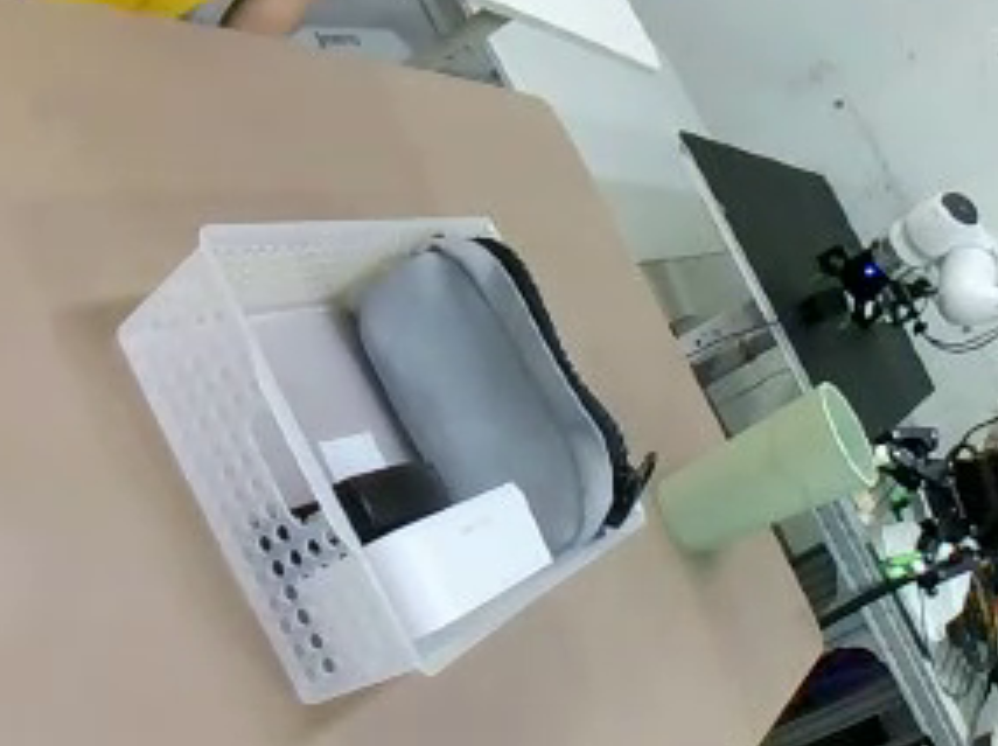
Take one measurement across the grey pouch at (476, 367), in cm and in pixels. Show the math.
Actual size ≈ 18.4 cm
Opposite edges: (407, 260), (587, 540)
Apparent size = sqrt((587 - 407)^2 + (540 - 260)^2) = 333 px
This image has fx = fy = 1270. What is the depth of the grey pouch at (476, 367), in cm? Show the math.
Distance = focal length * actual size / apparent size = 1270 * 18.4 / 333 = 70.2 cm
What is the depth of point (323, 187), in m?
0.762
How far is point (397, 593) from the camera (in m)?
0.540
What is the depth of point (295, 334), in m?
0.673
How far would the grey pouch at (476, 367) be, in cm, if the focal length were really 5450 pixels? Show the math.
Distance = focal length * actual size / apparent size = 5450 * 18.4 / 333 = 301.1 cm
